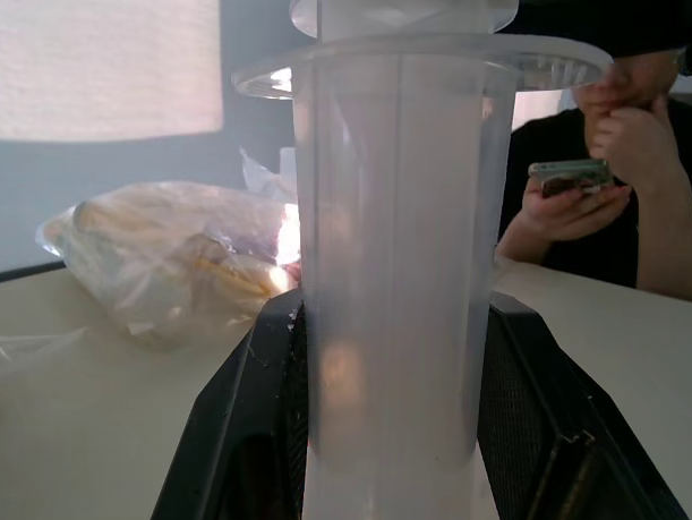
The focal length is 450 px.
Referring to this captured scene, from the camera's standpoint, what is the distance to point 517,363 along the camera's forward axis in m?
0.070

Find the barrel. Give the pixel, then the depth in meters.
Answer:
(394, 274), 0.072 meters

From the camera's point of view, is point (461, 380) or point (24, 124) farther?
point (24, 124)

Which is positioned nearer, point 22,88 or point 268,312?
point 268,312

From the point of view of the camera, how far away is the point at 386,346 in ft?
0.247

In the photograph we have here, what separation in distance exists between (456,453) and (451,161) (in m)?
0.054

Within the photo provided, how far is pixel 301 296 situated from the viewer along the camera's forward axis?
0.091 m

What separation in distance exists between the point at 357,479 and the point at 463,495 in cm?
2.3

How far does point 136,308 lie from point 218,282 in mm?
74

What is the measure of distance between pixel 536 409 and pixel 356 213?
0.128 feet

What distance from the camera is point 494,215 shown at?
7.7 centimetres

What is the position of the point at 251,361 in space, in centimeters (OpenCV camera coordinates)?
(-1.5, 1.6, 7.2)

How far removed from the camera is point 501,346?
0.077 meters

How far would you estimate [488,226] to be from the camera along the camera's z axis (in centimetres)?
7.6

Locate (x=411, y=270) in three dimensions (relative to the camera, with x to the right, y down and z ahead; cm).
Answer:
(1.0, 0.2, 7.2)

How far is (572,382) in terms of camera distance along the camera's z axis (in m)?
0.065

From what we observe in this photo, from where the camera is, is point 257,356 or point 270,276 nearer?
point 257,356

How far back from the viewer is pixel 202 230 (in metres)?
0.462
